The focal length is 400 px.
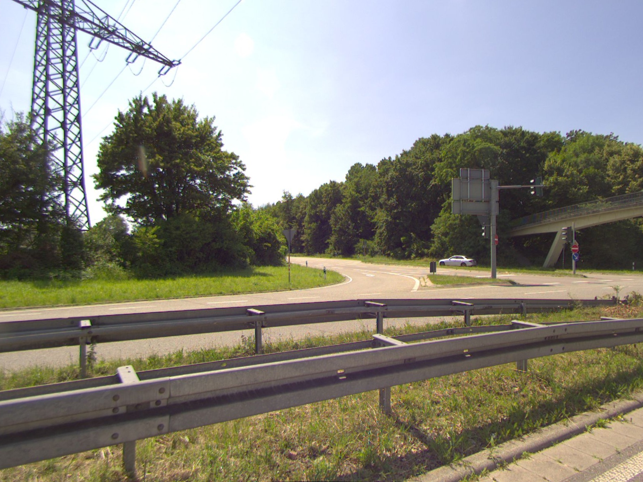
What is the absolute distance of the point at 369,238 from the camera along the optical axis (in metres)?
79.2

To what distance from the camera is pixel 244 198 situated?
27949 millimetres

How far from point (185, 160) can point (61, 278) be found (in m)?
10.6

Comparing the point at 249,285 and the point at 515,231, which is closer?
the point at 249,285

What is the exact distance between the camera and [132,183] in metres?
25.0

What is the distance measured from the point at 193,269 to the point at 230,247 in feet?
10.6

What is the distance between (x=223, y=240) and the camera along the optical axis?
80.3 feet

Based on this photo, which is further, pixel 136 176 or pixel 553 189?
pixel 553 189

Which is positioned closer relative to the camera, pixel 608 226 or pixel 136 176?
pixel 136 176

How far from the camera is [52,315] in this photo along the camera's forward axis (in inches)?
378

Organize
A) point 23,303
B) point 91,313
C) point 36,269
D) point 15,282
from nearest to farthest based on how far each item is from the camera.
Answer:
point 91,313
point 23,303
point 15,282
point 36,269

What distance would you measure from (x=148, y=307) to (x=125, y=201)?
2319cm

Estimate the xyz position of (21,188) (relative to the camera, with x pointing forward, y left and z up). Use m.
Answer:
(22.39, 17.02, 2.88)

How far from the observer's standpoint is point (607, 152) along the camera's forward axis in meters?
54.9

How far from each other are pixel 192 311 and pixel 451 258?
4356 centimetres

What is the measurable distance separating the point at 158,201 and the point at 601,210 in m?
42.3

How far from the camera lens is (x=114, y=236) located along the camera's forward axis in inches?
873

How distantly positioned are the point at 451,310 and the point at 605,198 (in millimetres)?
51382

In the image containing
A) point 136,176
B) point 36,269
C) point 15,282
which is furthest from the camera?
point 136,176

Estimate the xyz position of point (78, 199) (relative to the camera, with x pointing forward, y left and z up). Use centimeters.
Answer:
(2715, 1674, 274)

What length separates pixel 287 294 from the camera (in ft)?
49.4

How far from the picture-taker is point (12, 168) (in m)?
18.8

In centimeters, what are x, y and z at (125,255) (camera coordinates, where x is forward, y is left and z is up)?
(2113, 1049, -73)
